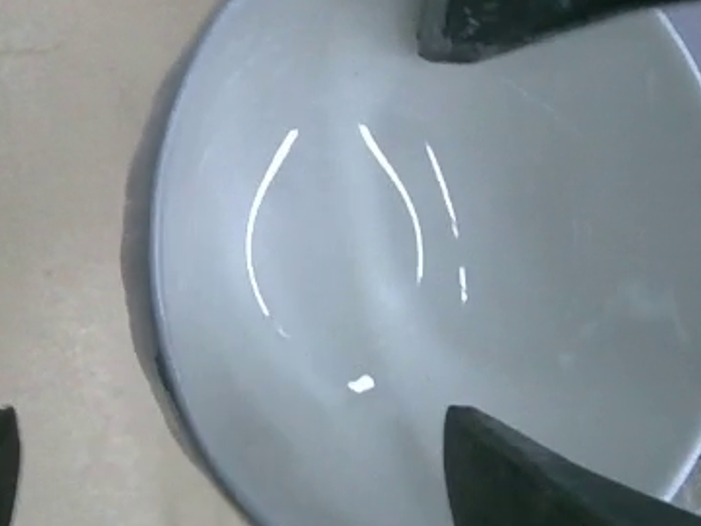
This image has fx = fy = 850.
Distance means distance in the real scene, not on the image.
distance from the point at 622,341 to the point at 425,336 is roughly 0.04 metres
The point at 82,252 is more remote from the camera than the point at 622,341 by 0.18 metres.
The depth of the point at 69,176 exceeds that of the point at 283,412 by 0.20 metres.
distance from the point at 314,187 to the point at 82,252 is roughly 0.22 metres
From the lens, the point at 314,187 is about 0.17 metres away.
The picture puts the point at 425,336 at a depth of 0.19 metres.
